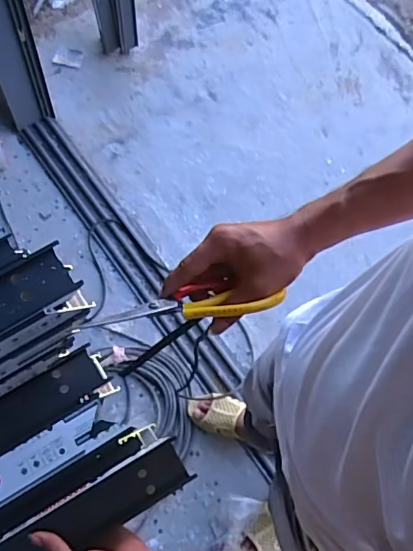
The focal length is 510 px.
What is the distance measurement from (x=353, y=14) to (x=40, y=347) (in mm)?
1777

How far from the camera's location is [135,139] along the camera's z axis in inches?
67.19

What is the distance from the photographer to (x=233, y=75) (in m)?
1.791

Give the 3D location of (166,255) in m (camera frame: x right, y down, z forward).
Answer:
(-0.132, -0.057, 1.608)

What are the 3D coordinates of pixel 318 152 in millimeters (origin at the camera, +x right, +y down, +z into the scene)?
(334, -382, 1739)

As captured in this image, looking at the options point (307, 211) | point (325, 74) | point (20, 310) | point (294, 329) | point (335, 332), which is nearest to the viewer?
point (335, 332)

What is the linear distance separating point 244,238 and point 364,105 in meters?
1.417

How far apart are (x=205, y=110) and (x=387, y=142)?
57.8cm

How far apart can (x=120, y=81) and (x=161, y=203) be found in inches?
18.63

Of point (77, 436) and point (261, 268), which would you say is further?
point (77, 436)

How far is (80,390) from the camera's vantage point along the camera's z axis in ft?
1.943

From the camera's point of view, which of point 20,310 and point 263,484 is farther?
point 263,484

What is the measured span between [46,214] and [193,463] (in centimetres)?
84.5

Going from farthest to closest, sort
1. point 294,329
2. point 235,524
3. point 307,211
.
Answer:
point 235,524, point 294,329, point 307,211

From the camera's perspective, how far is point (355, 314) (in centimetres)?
38.9

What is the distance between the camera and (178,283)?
0.520 meters

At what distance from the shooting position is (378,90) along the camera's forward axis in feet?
5.854

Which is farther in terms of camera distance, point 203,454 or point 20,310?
point 203,454

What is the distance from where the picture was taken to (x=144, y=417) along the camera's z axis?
4.364ft

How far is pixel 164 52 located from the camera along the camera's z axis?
1.808m

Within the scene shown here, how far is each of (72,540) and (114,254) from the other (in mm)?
1077

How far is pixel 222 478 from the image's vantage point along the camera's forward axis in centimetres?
130.4

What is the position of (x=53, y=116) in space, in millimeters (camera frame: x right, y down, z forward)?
(-515, -526, 1685)
